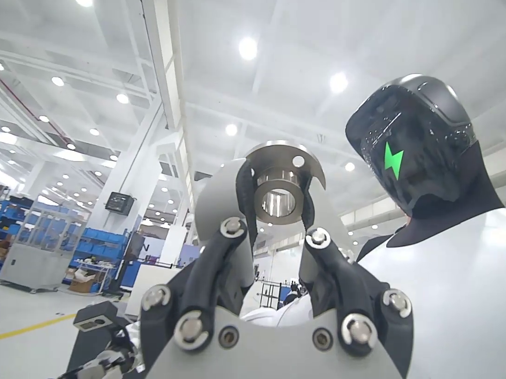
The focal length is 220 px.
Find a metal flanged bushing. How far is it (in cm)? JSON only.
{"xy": [283, 165], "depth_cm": 12.7}
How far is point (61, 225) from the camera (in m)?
4.888
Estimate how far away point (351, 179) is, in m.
7.509
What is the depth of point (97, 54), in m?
4.607
